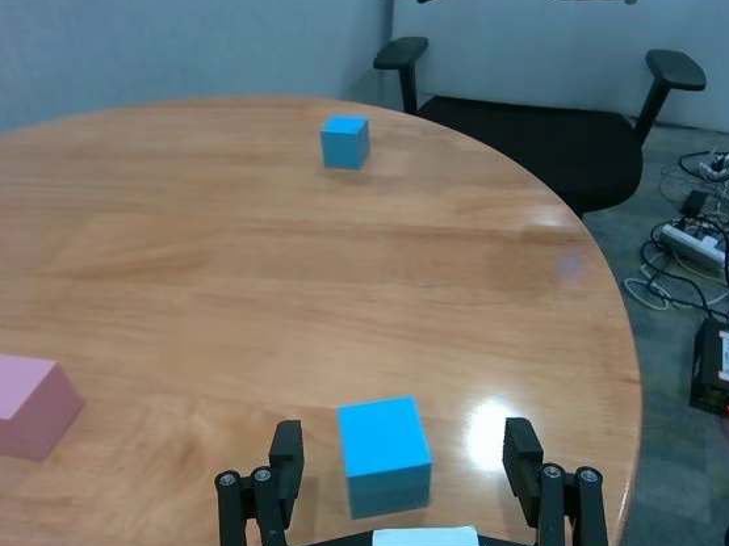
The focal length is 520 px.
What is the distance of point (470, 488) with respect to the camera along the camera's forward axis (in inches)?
7.70

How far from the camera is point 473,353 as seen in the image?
0.825ft

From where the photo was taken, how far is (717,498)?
3.102ft

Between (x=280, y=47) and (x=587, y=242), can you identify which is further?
(x=280, y=47)

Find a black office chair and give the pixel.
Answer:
[548, 120]

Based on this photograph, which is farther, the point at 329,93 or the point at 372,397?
the point at 329,93

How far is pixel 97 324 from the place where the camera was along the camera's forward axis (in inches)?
10.99

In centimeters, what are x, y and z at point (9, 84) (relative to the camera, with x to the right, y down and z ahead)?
(-35.8, -19.0, 52.9)

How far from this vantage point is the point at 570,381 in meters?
0.23

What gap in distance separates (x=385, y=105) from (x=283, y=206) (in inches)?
45.12

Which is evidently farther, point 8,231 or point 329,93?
point 329,93

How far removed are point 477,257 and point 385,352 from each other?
0.311ft

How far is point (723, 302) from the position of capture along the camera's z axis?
1363 mm

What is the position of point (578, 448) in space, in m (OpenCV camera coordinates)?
(0.088, 0.072, 0.208)

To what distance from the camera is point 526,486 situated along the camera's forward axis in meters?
0.14

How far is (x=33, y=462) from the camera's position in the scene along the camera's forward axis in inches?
8.40

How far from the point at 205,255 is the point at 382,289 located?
0.385ft

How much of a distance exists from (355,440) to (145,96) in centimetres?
65.3

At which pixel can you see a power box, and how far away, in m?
(725, 355), 1.111 m
